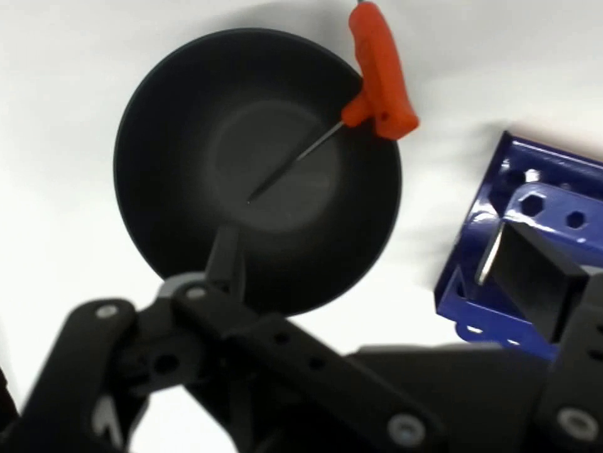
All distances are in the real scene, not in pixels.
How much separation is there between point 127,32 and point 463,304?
32.1 centimetres

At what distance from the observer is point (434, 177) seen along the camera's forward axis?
0.33m

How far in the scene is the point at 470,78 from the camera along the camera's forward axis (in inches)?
12.09

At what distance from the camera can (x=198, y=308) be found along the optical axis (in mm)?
102

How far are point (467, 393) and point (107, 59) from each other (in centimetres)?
38.3

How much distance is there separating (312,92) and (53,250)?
0.947 ft

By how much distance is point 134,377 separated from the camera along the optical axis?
97 millimetres

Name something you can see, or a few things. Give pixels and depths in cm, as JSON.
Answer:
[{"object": "black bowl", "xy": [225, 145], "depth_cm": 35.7}]

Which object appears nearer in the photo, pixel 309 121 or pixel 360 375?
pixel 360 375

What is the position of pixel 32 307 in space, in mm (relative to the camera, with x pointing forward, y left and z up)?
(456, 265, -80)

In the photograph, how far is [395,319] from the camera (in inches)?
14.21

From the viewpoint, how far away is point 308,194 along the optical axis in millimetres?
352

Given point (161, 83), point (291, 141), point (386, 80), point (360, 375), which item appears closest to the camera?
point (360, 375)

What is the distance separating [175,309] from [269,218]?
0.26 m

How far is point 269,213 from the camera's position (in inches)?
14.31

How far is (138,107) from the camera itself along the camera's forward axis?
0.985 feet

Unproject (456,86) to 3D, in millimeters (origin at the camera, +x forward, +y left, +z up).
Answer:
(310, -105, 94)

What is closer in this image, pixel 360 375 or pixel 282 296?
pixel 360 375
